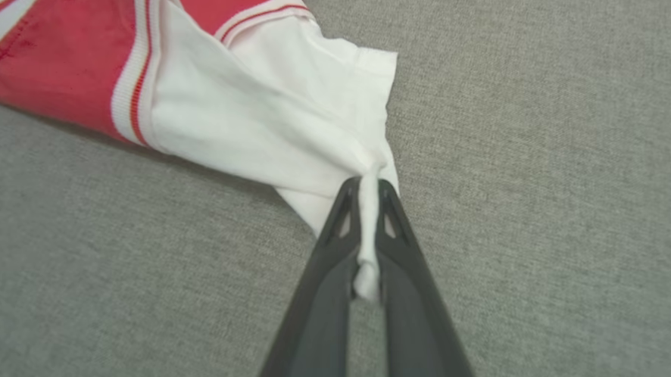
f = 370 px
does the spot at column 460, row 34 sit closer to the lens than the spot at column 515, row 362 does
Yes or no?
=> No.
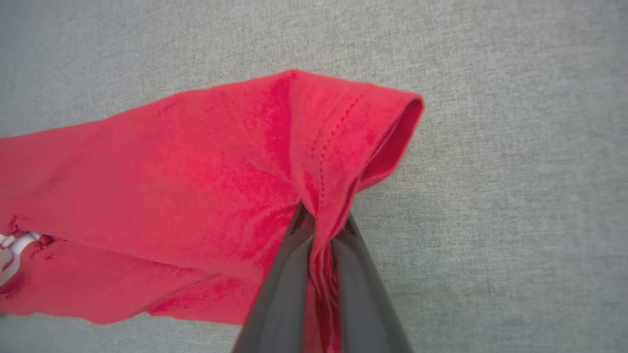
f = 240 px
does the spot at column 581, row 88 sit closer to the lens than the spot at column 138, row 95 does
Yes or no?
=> Yes.
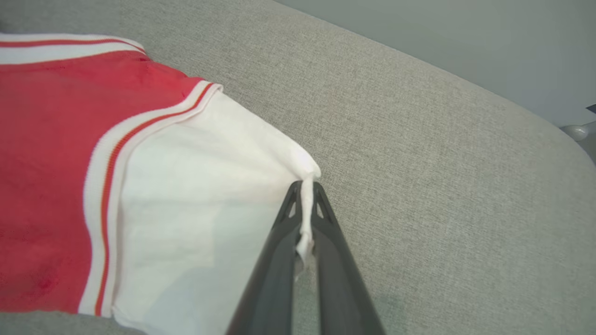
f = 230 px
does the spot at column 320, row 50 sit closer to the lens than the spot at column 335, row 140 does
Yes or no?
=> No.
